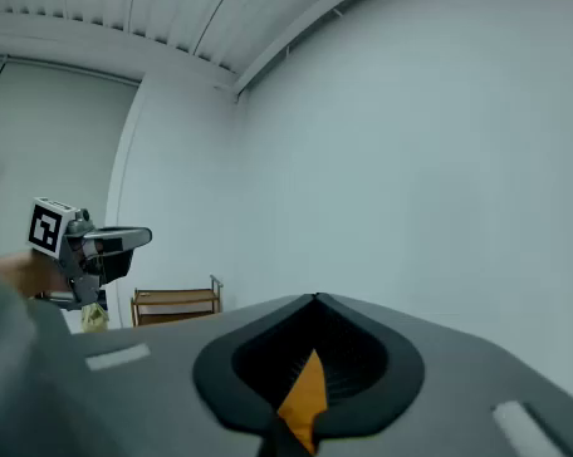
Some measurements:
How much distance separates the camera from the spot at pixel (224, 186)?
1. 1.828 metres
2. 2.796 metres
1
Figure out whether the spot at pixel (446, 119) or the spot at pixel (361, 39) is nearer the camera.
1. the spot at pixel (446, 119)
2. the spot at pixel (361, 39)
1
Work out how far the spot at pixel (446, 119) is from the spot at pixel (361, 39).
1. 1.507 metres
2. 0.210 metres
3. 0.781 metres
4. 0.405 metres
3
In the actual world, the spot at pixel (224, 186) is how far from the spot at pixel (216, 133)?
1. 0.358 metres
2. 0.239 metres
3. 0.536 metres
3
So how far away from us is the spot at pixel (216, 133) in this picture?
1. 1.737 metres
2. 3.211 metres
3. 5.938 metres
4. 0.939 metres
1
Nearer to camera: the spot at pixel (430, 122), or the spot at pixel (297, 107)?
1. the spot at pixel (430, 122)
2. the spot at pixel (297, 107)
1
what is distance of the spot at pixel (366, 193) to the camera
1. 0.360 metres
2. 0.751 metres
2
